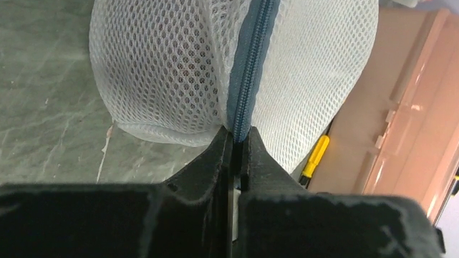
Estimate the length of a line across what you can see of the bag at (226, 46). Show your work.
True size ≈ 18.6 cm
Edges: (89, 46), (371, 46)
Apparent size = 371 − 89 = 282 px
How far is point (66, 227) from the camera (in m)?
0.03
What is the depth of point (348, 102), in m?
0.56
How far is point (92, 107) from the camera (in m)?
0.22
